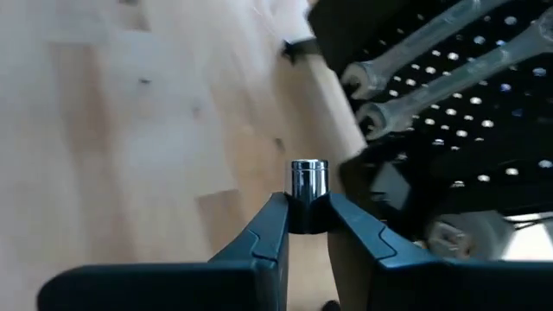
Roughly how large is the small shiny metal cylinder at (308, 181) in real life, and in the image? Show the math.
Real span ≈ 1.6 cm
Edges: (308, 160), (308, 204)
Apparent span = 204 − 160 = 44 px
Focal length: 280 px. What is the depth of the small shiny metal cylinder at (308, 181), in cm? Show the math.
Depth = focal length × real span ÷ apparent span = 280 × 1.6 ÷ 44 = 10.2 cm
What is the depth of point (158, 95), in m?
0.272
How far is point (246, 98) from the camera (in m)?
0.330
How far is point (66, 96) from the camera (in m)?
0.229
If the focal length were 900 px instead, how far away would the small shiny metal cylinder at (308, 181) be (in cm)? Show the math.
Depth = focal length × real span ÷ apparent span = 900 × 1.6 ÷ 44 = 32.7 cm
